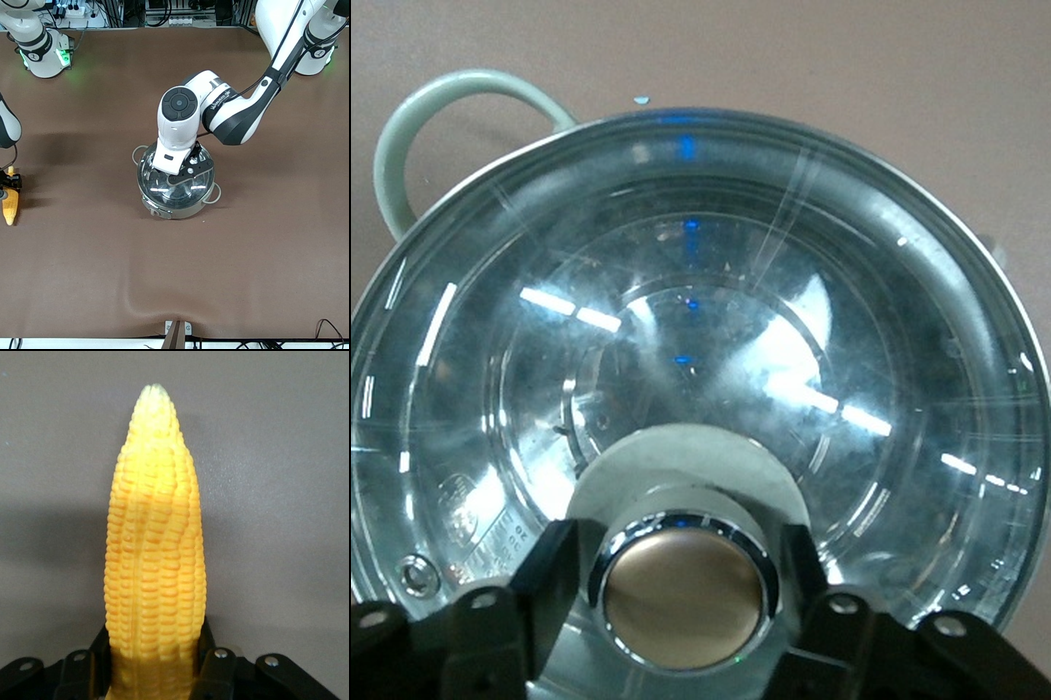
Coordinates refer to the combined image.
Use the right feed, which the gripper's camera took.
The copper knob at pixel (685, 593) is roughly 3.7 centimetres across.
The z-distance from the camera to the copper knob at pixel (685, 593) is 13.1 centimetres.
